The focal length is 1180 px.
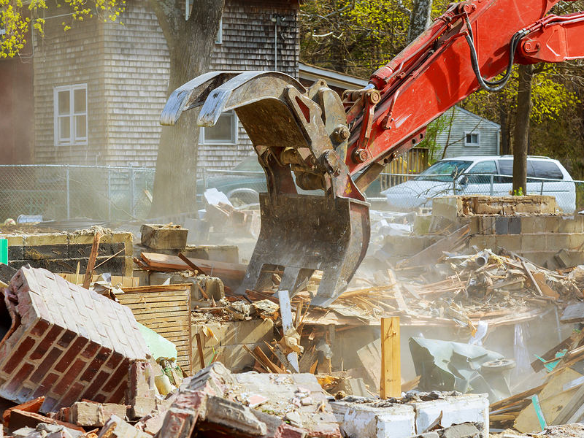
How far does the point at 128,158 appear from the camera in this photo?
105 ft

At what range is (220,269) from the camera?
13403 millimetres

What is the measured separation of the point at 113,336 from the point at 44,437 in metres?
2.34

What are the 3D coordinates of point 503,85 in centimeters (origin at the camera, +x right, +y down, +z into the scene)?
(228, -144, 1278)

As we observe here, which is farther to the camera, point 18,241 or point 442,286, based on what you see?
point 442,286

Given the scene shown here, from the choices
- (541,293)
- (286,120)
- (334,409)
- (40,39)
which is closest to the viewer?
(334,409)

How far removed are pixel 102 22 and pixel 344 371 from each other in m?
22.0

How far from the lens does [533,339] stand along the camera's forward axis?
14364 millimetres

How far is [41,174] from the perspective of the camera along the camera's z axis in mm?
32283

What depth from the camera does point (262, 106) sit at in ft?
37.0

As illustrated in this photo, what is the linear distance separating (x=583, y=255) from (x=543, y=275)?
2.95 metres

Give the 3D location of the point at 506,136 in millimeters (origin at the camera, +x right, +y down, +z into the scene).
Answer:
(11087, -4288, 61330)

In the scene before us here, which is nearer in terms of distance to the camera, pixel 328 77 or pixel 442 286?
pixel 442 286

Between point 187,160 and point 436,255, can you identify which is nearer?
point 436,255

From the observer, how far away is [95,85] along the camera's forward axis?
32.1 metres

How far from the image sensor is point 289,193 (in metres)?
13.0

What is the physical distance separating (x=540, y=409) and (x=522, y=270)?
5.85 m

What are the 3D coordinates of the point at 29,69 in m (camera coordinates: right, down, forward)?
(-7.81, -4.44, 35.22)

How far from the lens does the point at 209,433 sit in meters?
5.39

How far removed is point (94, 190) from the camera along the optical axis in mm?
28839

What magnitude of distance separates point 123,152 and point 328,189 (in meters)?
20.9

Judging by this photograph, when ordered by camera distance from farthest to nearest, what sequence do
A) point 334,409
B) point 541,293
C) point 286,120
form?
point 541,293
point 286,120
point 334,409

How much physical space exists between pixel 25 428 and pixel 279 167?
23.5ft
